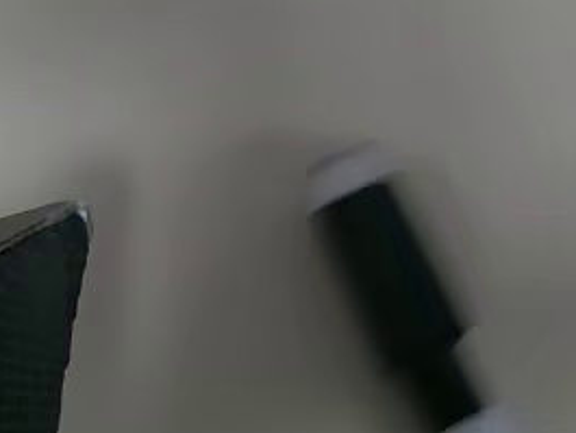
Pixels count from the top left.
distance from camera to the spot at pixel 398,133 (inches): 5
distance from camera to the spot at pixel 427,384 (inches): 4
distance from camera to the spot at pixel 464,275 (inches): 5
